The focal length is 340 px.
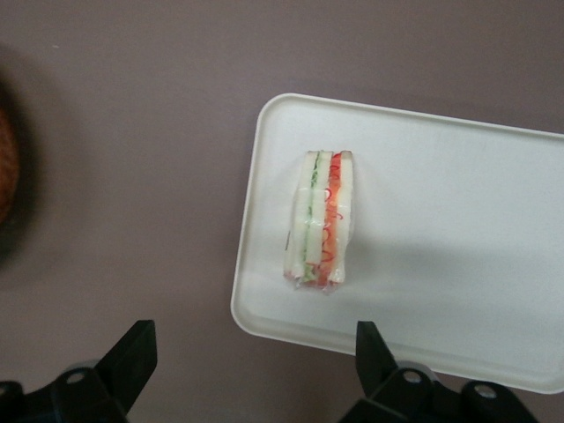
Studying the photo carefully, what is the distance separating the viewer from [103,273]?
408 mm

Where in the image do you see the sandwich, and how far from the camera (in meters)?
(321,221), 0.298 meters

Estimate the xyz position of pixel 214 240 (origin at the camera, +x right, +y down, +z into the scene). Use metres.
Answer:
(-0.079, 0.027, 0.388)

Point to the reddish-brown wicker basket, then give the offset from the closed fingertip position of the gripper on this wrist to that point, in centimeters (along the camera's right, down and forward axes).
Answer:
(7, 168), offset (-27.8, -10.2, 19.2)

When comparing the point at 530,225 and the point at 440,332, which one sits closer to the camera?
the point at 530,225

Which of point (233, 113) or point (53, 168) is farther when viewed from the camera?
point (53, 168)

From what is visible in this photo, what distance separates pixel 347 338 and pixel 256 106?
0.903ft

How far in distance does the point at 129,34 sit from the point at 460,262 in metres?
0.429

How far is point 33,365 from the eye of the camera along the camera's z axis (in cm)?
43.7

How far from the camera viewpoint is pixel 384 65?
34.2 cm

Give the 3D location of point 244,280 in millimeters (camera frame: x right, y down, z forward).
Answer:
(-45, 73, 388)

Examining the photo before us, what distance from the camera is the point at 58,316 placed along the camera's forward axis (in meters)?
0.423

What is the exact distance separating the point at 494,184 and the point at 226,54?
0.309 metres

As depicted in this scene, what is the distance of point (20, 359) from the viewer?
438 mm

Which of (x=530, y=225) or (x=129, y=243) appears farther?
(x=129, y=243)

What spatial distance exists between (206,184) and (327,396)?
0.928 ft

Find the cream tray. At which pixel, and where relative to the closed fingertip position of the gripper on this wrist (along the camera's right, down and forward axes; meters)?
(458, 264), offset (0.197, -0.001, 0.198)

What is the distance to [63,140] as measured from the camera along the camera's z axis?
0.389 m

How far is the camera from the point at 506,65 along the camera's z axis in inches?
13.02

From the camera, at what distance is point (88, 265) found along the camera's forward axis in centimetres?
40.9
